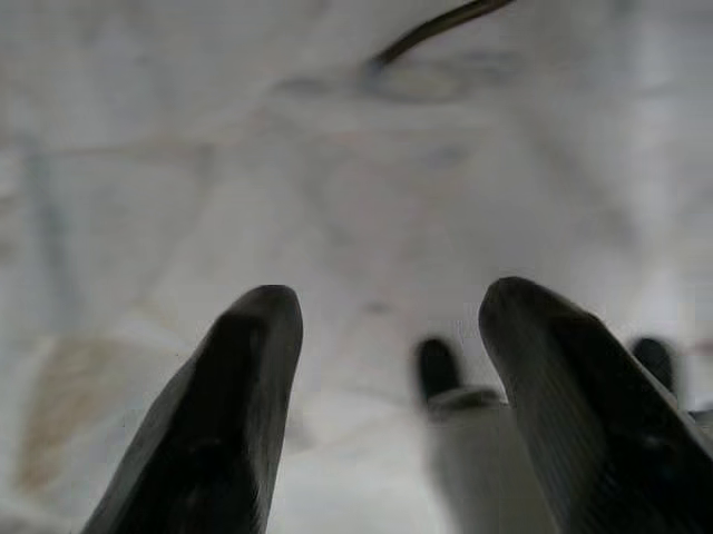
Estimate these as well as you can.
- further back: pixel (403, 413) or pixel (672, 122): pixel (672, 122)
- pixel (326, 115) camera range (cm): 79.3
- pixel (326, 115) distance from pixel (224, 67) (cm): 20.9
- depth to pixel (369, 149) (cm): 78.5
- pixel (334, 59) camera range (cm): 79.9
